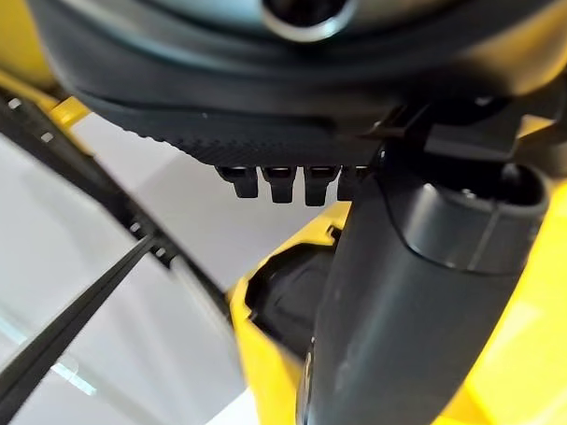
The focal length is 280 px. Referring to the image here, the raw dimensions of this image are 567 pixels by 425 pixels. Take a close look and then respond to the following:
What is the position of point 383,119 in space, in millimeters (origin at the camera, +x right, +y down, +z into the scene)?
(20, -19, 56)

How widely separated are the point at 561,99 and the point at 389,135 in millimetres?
30

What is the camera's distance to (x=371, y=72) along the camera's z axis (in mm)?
46

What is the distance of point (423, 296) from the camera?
0.058 metres

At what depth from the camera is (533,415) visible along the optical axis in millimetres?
126

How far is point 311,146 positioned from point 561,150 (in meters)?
0.211

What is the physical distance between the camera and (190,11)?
0.141 ft

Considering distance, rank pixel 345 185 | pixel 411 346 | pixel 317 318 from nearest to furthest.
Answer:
1. pixel 411 346
2. pixel 317 318
3. pixel 345 185

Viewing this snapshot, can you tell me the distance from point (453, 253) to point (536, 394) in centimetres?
14.5

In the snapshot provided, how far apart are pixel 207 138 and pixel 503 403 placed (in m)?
0.185

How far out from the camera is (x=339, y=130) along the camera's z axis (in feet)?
0.199

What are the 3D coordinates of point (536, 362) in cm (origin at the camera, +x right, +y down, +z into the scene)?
(13.3, 7.9, 13.8)

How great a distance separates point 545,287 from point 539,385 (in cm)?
7.2

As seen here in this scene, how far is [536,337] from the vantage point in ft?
0.531

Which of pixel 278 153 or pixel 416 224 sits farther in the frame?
pixel 278 153

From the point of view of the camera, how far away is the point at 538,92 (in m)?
0.048

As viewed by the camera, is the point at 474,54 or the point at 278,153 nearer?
the point at 474,54

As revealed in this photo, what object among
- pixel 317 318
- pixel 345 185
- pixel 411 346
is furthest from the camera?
pixel 345 185

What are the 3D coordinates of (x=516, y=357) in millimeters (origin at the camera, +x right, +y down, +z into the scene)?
(134, 84, 153)

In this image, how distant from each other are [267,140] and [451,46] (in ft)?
0.132

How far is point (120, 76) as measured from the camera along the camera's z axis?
0.053 m

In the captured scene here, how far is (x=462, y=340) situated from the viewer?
0.061m

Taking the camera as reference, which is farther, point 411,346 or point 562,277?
point 562,277
